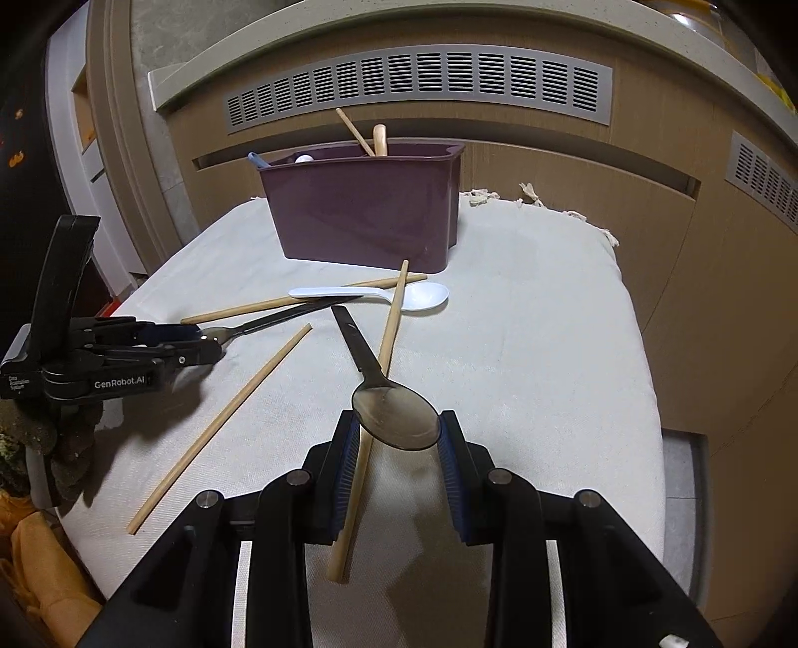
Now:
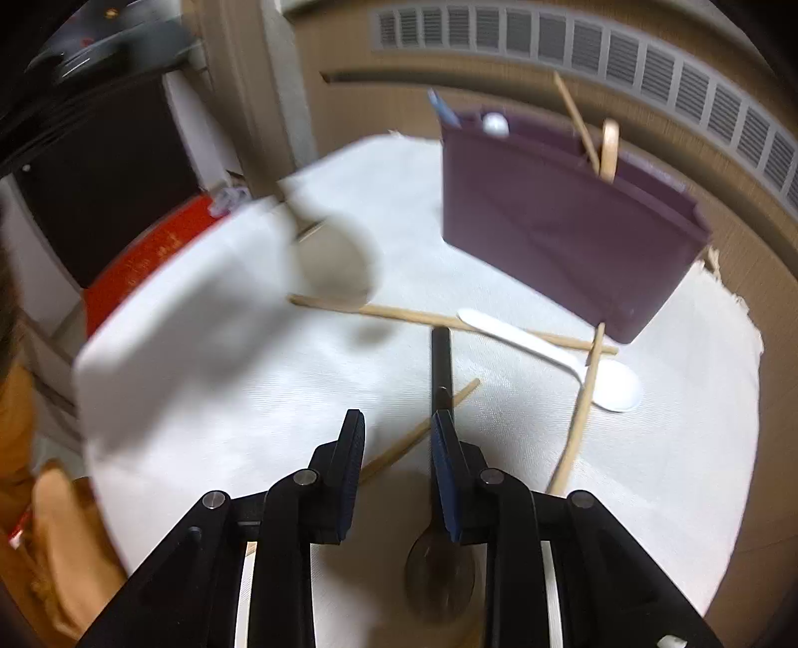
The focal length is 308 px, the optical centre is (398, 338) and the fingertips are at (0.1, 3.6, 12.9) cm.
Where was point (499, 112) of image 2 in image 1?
[307, 149]
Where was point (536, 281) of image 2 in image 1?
[353, 258]
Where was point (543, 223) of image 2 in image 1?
[338, 210]
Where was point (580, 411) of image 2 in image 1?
[390, 320]
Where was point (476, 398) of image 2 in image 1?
[309, 337]
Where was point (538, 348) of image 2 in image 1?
[353, 294]
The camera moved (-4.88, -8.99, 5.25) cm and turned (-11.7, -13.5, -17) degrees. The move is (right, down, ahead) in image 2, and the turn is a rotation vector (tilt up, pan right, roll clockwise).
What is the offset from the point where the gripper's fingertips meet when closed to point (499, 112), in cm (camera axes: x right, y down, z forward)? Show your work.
Match in image 1: (307, 149)
Lens distortion: significant, but it mostly cancels in the depth
With the camera's turn undone = (307, 149) rotated by (11.7, 13.5, 17) degrees = (450, 44)
Disparity in y = 44 - 112 = -68 px
Pixels from centre = 44 - 338 = -294 px
Depth = (focal length · move down - pixels from centre · move ahead) / disparity = (308 · (-8.99) - (-294) · 5.25) / (-68) = (-2768.92 - (-1543.5)) / (-68) = -1225.42 / (-68) = 18.0 cm
Right of the camera ≈ 7.9 cm
Down from the camera ≈ -17.3 cm
Offset = (right, down, depth) - fingertips = (7.9, -17.3, 18.0) - (0.1, 3.6, 12.9) = (7.8, -20.9, 5.1) cm
Would closing now pinch that exact spot? no
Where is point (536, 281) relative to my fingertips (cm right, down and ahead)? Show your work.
Match in image 1: (353, 258)
Lens distortion: small
With the camera's turn undone = (353, 258) rotated by (11.7, 13.5, 17) degrees = (462, 187)
Disparity in y = 187 - 281 = -94 px
Pixels from centre = 187 - 338 = -151 px
Depth = (focal length · move down - pixels from centre · move ahead) / disparity = (308 · (-8.99) - (-151) · 5.25) / (-94) = (-2768.92 - (-792.75)) / (-94) = -1976.17 / (-94) = 21.0 cm
Right of the camera ≈ 10.3 cm
Down from the camera ≈ -4.2 cm
Offset = (right, down, depth) - fingertips = (10.3, -4.2, 21.0) - (0.1, 3.6, 12.9) = (10.2, -7.8, 8.1) cm
Would closing now pinch that exact spot? no
